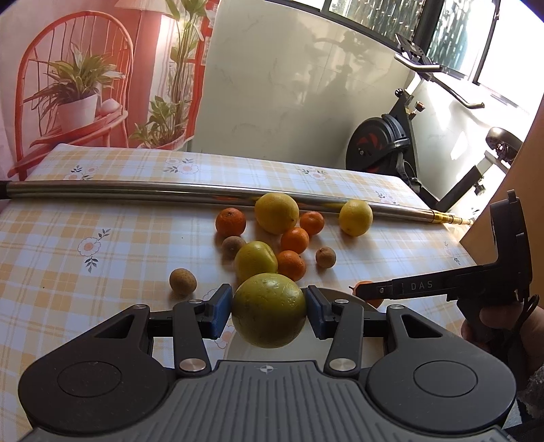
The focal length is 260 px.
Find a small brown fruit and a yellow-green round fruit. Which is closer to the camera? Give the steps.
Small brown fruit: at (182, 279), depth ≈ 23.8 cm
Yellow-green round fruit: at (269, 304), depth ≈ 12.7 cm
Comparison: 12.7 < 23.8
Closer to the camera: yellow-green round fruit
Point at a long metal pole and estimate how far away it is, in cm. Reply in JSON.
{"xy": [125, 190], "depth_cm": 31.6}
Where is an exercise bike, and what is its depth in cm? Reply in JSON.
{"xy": [382, 145], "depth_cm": 120.5}
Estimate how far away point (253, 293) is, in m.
0.132
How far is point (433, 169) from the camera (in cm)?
116.3
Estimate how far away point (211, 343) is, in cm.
21.8
